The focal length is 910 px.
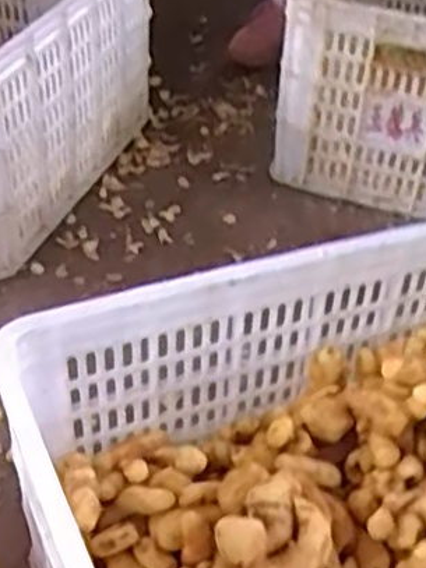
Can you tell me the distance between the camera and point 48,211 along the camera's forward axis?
4.094 feet

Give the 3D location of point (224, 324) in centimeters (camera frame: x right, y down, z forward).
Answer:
(1.0, 3.6, 80.2)

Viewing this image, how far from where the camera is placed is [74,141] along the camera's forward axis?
1.278 m

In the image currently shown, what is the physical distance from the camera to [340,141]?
132.6cm

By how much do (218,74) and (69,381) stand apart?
1.037 metres

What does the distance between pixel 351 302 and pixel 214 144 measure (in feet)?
2.110

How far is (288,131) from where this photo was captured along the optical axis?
1.350m

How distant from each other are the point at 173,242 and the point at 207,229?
0.063m

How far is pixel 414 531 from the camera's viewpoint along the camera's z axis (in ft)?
2.511

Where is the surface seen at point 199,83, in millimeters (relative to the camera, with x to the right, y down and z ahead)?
(-25, -347, 1648)

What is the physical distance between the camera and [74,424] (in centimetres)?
80.3

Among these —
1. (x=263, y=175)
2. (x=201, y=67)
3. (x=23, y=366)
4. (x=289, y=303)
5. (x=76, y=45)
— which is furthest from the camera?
(x=201, y=67)

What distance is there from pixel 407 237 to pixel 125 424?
1.003 feet

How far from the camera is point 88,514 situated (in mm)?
748

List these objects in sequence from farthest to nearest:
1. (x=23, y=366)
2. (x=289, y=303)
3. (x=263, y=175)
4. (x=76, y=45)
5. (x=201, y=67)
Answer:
1. (x=201, y=67)
2. (x=263, y=175)
3. (x=76, y=45)
4. (x=289, y=303)
5. (x=23, y=366)

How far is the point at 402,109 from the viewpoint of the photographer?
4.152ft

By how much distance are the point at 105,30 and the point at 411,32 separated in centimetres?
40.4

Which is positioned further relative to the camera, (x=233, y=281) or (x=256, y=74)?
(x=256, y=74)

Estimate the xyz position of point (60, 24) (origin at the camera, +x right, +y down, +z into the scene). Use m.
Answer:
(-0.187, -0.315, 1.161)

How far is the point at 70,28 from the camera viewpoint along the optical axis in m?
1.184

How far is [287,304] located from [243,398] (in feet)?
0.371

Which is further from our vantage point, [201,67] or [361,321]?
[201,67]
